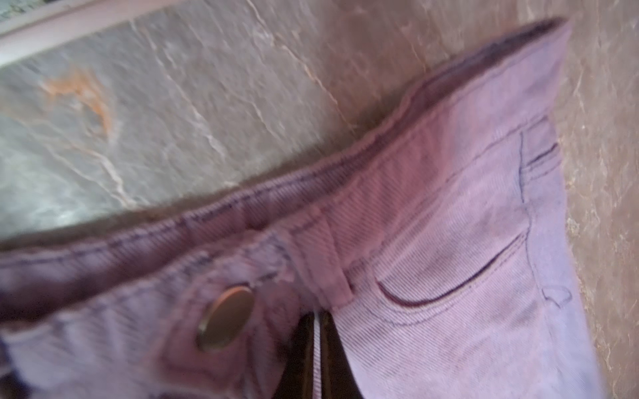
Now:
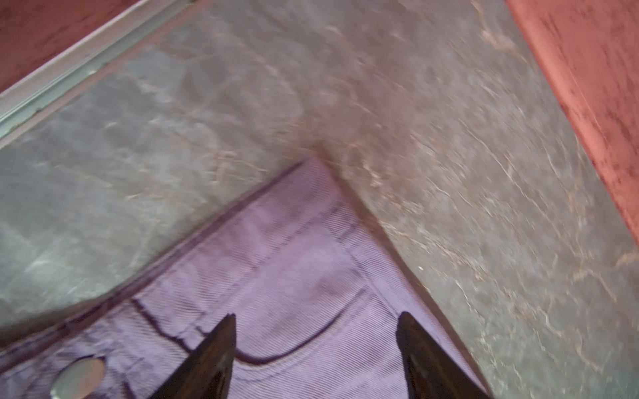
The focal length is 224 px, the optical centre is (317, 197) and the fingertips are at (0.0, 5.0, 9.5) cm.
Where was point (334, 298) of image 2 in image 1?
[497, 239]
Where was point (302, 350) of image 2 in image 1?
[452, 296]
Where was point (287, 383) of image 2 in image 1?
[430, 332]
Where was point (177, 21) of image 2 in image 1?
out of view
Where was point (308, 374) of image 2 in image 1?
[448, 324]
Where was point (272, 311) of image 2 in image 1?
[429, 246]
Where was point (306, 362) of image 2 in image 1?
[451, 309]
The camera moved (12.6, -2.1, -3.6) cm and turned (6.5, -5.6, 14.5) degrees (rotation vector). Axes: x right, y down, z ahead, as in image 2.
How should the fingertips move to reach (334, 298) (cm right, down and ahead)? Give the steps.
Match in image 1: (497, 239)
Lens distortion: small
Without the rotation = (497, 239) rotated by (-6.5, 5.6, -14.5) degrees = (549, 216)
Shift in x = 549 - 334 = 215 px
Pixels from centre = 549 - 317 = 232 px
Depth = (focal length * move right - pixels from centre * move ahead) / shift = (224 * 12.6 - 232 * (-3.6)) / 215 = (2822.4 - (-835.2)) / 215 = 3657.6 / 215 = 17.0 cm
Right of the camera ~ 1.3 cm
Down from the camera ~ 7.1 cm
From the fingertips = (right, down, depth) - fingertips = (1.3, 7.1, 17.0) - (0.0, 5.0, 9.5) = (1.3, 2.1, 7.5) cm
Between the fingers? no
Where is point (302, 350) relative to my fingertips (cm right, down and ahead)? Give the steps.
Match in image 1: (452, 296)
Lens distortion: small
Without the rotation = (452, 296) rotated by (-6.5, 5.6, -14.5) degrees = (519, 291)
Shift in x = 519 - 302 = 217 px
Pixels from centre = 519 - 317 = 202 px
Depth = (focal length * move right - pixels from centre * move ahead) / shift = (224 * 12.6 - 202 * (-3.6)) / 217 = (2822.4 - (-727.2)) / 217 = 3549.6 / 217 = 16.4 cm
Right of the camera ~ -1.1 cm
Down from the camera ~ 10.5 cm
From the fingertips = (right, down, depth) - fingertips = (-1.1, 10.5, 16.4) - (0.0, 5.0, 9.5) = (-1.1, 5.5, 6.9) cm
Between the fingers? no
